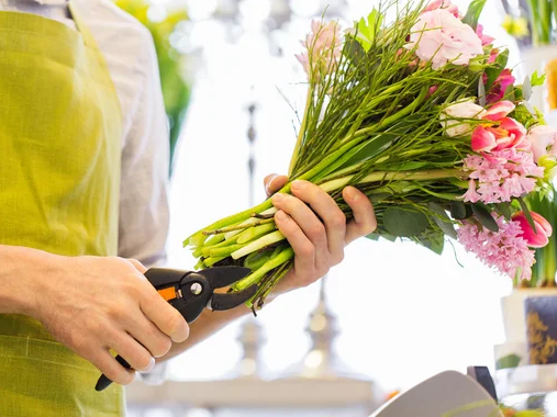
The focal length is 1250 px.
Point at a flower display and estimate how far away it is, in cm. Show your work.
Pixel: (409, 143)
Endpoints: (185, 241), (541, 80)
Apparent span = √((541 − 185)² + (241 − 80)²) = 391 px
True span ≈ 39.6 cm
Depth = focal length × true span / apparent span = 1250 × 39.6 / 391 = 126.6 cm
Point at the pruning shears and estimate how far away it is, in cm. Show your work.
Pixel: (195, 294)
Endpoints: (95, 386), (248, 268)
Apparent span = √((248 − 95)² + (386 − 268)²) = 193 px
True span ≈ 18.9 cm
Depth = focal length × true span / apparent span = 1250 × 18.9 / 193 = 122.4 cm
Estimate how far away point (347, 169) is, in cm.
127.6
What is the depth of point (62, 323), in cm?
122.8
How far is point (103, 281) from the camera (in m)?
1.224
